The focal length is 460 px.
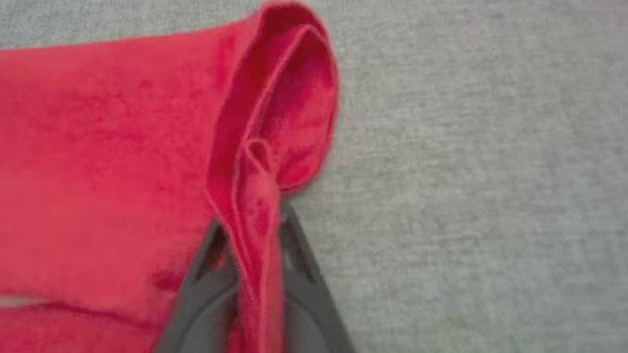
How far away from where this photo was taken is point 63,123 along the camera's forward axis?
105 mm

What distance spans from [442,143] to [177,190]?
6.2 centimetres

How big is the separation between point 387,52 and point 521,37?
0.116 feet

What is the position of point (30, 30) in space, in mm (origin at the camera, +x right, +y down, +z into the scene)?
(-90, -47, 134)

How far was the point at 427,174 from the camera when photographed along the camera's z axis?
0.105m

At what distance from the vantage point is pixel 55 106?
0.348 feet

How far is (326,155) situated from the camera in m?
0.108

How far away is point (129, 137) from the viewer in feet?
0.343

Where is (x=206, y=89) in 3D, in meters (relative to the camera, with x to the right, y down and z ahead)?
(-0.026, -0.021, 0.107)

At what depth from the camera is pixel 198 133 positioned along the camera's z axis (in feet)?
0.340

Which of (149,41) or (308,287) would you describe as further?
(149,41)

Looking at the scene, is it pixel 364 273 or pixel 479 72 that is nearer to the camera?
pixel 364 273

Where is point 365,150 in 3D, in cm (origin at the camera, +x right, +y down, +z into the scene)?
(1.2, -0.6, 10.8)

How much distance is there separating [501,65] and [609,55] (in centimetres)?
2.7

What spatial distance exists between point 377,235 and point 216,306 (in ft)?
0.128

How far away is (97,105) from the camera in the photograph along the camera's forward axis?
0.348 ft

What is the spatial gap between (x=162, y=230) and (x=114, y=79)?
42 millimetres

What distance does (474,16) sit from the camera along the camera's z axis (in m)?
0.131

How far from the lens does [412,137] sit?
110 mm

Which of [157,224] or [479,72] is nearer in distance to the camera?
[157,224]

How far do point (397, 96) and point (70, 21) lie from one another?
10.3 cm
